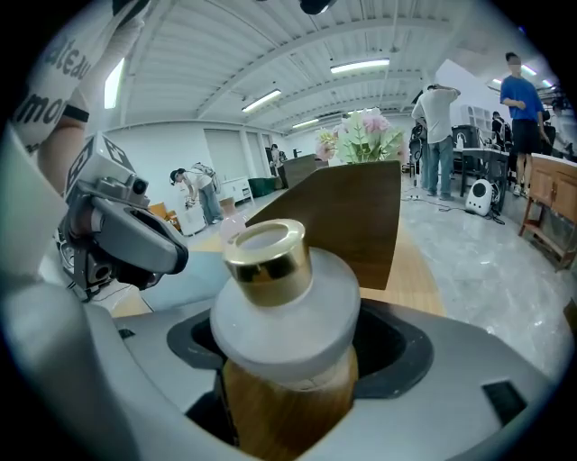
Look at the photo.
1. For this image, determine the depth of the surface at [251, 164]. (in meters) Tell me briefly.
About 4.54 m.
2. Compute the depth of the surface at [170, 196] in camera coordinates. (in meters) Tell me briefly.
Estimated at 2.35 m.
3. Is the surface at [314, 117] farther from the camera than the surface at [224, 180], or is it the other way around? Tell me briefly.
The surface at [314, 117], it's more distant.
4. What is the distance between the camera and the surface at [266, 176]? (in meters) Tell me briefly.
About 5.49 m.
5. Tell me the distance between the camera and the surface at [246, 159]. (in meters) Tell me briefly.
The camera is 4.48 m from the surface at [246, 159].
